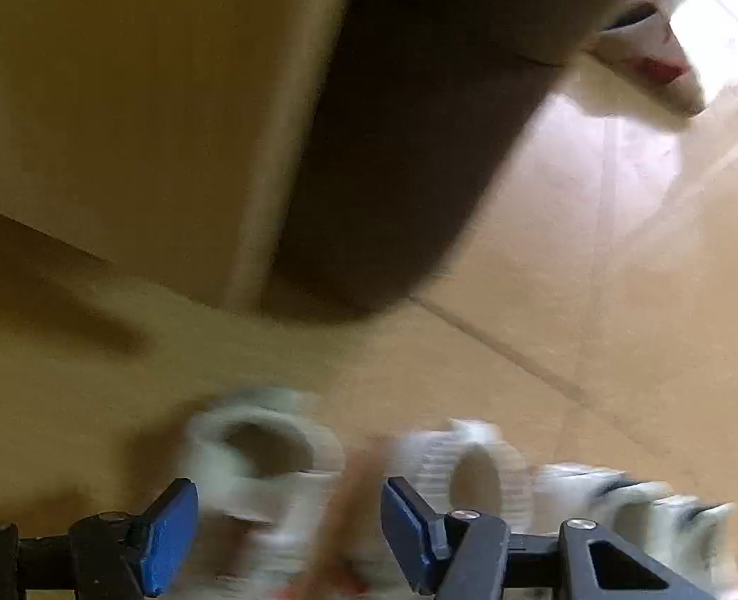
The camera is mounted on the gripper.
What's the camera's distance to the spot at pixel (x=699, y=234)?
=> Relative to the camera, the spot at pixel (x=699, y=234) sits at a depth of 44 cm.
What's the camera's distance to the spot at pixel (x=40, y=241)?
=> Relative to the camera, the spot at pixel (x=40, y=241) sits at a depth of 25 cm.
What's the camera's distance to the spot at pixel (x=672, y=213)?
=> Relative to the camera, the spot at pixel (x=672, y=213) sits at a depth of 44 cm.
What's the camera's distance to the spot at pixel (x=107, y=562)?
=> Relative to the camera, the spot at pixel (x=107, y=562) sits at a depth of 7 cm.
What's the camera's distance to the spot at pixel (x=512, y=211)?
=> Relative to the camera, the spot at pixel (x=512, y=211) sits at a depth of 36 cm.
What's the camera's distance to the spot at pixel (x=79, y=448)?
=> Relative to the camera, the spot at pixel (x=79, y=448) sits at a depth of 21 cm.
